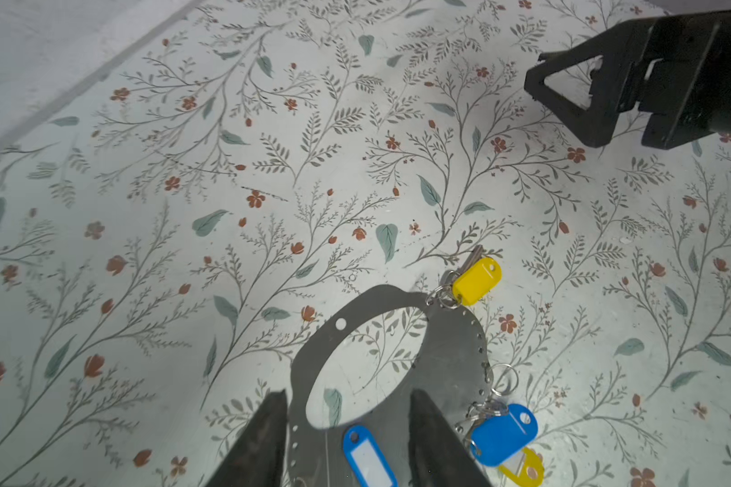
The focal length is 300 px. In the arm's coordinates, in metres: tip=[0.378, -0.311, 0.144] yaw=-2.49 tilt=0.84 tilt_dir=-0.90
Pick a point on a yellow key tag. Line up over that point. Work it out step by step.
Yellow key tag: at (482, 276)
Spot straight below the gripper: (346, 381)
Error right in the image ≈ 0.114 m
Error up in the image ≈ 0.074 m
Image right, in the arm's axes = (cos(yaw), sin(yaw)) = (cos(-2.49), sin(-2.49)) = (-0.795, -0.606)
Image up, in the arm's axes = (-sin(yaw), cos(yaw)) = (0.606, -0.795)
Move = error right * image right + error up * image up = 0.114 * (-0.795, -0.606) + 0.074 * (0.606, -0.795) = (-0.046, -0.128) m
New position = tip + move = (0.378, -0.311) + (-0.046, -0.128) = (0.332, -0.439) m
Length of the move = sqrt((-0.046)^2 + (-0.128)^2) = 0.136 m
Lined up already (within 0.02 m)? 0.136 >= 0.02, so no
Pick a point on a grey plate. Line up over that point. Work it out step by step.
Grey plate: at (449, 368)
Spot straight below the gripper: (346, 381)
Error right in the image ≈ 0.078 m
Error up in the image ≈ 0.007 m
Image right, in the arm's axes = (cos(yaw), sin(yaw)) = (cos(-2.49), sin(-2.49)) = (-0.795, -0.606)
Image up, in the arm's axes = (-sin(yaw), cos(yaw)) = (0.606, -0.795)
Move = error right * image right + error up * image up = 0.078 * (-0.795, -0.606) + 0.007 * (0.606, -0.795) = (-0.058, -0.053) m
New position = tip + move = (0.378, -0.311) + (-0.058, -0.053) = (0.320, -0.364) m
Length of the move = sqrt((-0.058)^2 + (-0.053)^2) = 0.079 m
Lined up already (within 0.02 m)? 0.079 >= 0.02, so no
